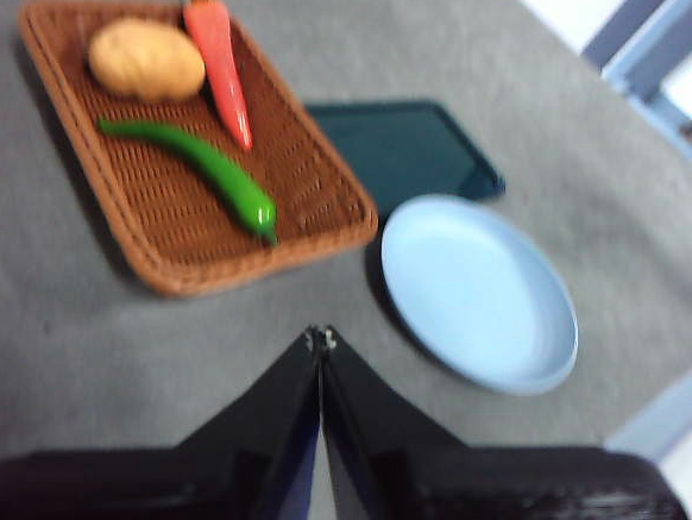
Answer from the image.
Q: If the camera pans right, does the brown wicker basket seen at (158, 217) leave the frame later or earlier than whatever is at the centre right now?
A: earlier
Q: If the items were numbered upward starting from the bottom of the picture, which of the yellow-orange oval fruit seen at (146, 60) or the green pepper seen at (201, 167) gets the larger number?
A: the yellow-orange oval fruit
